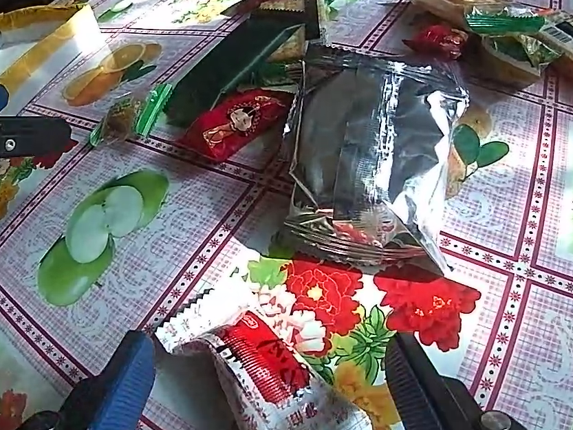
Looking at the red packet at (238,119), how wide is it (cm)? No need to be exact. Leave out the unit. Answer: 3
Tell me the distance from the camera to the red packet at (238,119). Answer in cm. No need to be exact. Leave out the unit. Answer: 21
